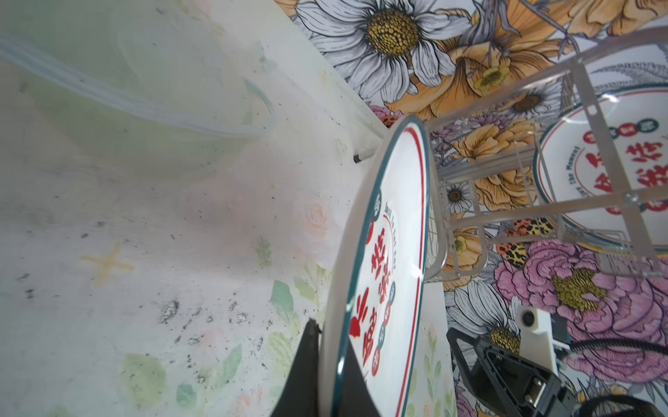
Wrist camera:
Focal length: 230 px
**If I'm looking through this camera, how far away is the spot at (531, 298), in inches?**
25.2 inches

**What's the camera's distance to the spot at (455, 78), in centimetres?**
52.5 centimetres

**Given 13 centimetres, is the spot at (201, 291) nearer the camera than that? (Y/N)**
N

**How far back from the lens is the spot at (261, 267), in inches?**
11.0 inches

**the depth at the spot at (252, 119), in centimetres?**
31.5 centimetres

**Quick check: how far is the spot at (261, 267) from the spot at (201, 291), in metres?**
0.068 metres

